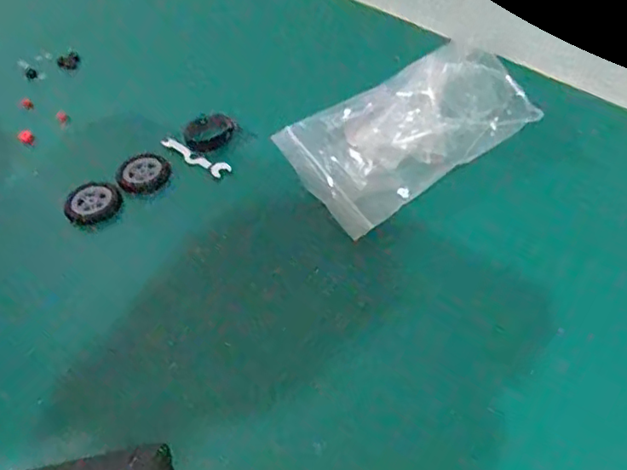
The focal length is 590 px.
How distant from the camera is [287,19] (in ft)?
2.564

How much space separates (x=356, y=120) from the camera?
0.414 metres

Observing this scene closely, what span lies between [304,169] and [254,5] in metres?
0.437

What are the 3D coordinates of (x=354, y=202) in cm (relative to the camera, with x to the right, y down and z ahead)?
(2.7, -2.1, 38.2)

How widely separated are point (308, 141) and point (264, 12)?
0.417 meters

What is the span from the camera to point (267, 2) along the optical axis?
764 millimetres

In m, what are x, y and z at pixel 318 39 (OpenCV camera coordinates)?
(0.006, -0.263, 0.797)

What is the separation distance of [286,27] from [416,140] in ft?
1.463

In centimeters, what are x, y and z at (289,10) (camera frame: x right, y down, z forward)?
(-3.2, -29.5, 77.8)

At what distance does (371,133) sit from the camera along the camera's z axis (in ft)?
1.343

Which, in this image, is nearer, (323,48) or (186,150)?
(186,150)

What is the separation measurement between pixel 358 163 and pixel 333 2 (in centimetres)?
47.1

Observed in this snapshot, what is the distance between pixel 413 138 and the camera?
1.338ft

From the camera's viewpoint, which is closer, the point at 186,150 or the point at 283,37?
the point at 186,150

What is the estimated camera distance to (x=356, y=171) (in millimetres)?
384

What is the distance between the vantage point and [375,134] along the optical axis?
40.9cm

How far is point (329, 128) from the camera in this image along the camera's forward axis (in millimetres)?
422

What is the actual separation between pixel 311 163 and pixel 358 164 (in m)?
0.042

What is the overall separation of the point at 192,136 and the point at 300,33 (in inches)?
16.04

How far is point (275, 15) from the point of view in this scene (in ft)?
2.546

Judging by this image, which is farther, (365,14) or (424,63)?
(365,14)
